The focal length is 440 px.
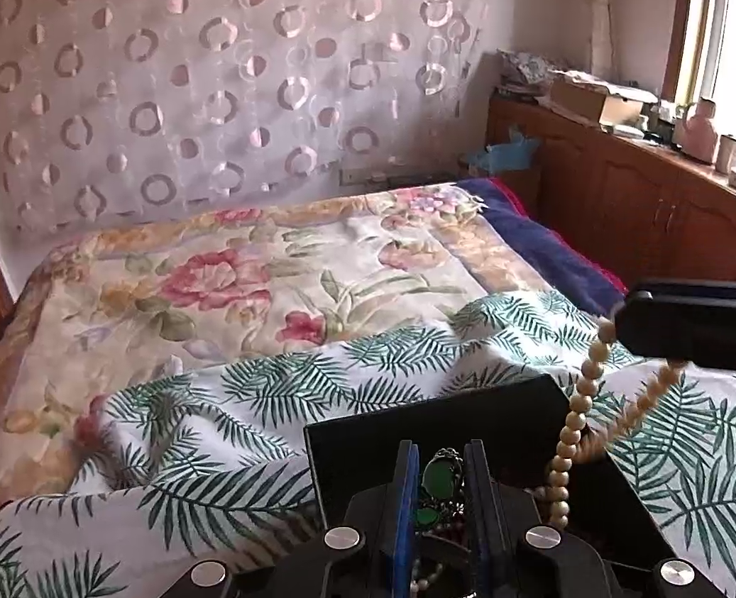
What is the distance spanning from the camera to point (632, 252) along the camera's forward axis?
136.2 centimetres

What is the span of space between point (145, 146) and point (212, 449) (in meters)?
1.596

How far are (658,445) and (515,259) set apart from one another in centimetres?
83.2

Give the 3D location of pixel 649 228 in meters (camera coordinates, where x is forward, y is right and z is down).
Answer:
(1.269, 0.955, -0.270)

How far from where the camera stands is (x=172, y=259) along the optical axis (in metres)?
1.053

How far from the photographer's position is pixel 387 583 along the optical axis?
6.7cm

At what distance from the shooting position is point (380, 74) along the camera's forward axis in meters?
1.781

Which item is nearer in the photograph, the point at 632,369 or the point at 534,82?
the point at 632,369

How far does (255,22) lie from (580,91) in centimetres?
134.0

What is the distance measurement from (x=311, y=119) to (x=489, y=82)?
890 millimetres

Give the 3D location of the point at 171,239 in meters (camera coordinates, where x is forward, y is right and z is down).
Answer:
(1.128, -0.553, -0.174)

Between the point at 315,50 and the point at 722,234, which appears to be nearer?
the point at 722,234

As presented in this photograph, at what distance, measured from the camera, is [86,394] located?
2.067 ft

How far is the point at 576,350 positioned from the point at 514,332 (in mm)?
130

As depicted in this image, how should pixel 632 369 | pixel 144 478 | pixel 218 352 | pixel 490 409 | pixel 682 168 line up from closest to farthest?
pixel 490 409 < pixel 632 369 < pixel 144 478 < pixel 218 352 < pixel 682 168

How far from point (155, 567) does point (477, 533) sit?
195 mm

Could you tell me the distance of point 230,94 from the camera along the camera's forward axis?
1.644m

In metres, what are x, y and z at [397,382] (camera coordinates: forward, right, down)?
(0.651, 0.043, 0.126)

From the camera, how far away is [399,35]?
1690 millimetres

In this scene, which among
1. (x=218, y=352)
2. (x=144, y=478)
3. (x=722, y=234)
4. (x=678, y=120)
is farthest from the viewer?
(x=678, y=120)

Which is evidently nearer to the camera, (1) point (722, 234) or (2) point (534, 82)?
(1) point (722, 234)

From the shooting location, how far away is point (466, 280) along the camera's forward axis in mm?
929

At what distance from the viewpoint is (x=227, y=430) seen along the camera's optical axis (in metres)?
0.549
